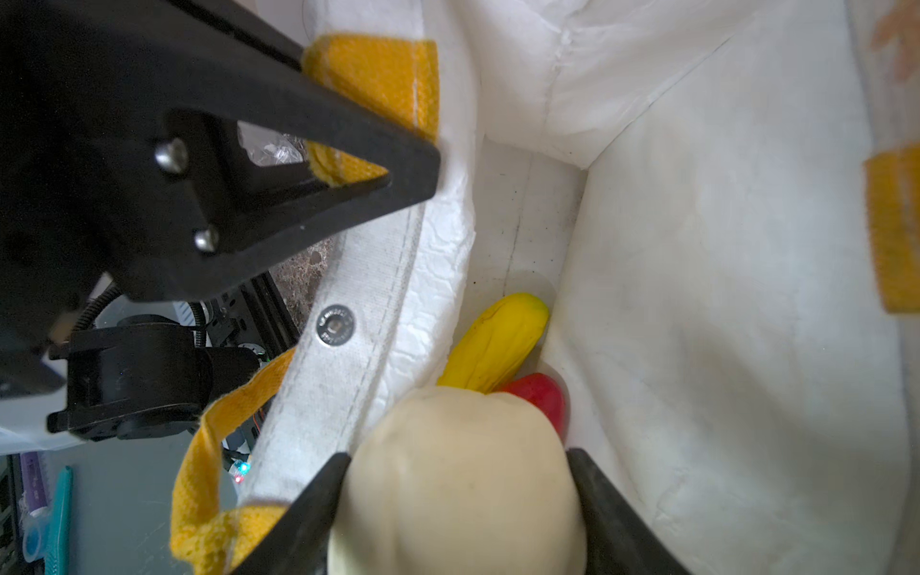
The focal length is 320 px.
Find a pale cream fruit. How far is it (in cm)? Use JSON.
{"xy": [448, 497], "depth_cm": 6.7}
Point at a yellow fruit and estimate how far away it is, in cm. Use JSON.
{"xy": [497, 343], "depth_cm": 24.4}
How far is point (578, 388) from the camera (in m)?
0.21
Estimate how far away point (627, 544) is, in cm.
6.1
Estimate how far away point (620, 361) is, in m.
0.19
